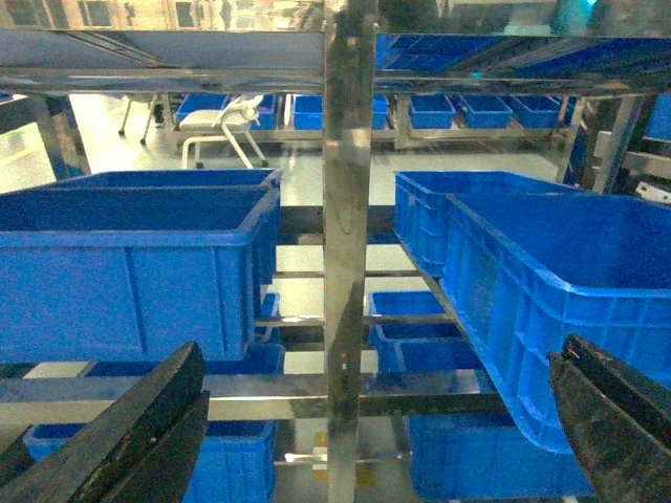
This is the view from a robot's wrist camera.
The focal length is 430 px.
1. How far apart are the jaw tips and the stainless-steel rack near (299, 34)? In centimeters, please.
28.5
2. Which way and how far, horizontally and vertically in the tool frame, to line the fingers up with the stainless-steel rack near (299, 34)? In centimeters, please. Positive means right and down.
(-3.9, -5.5)
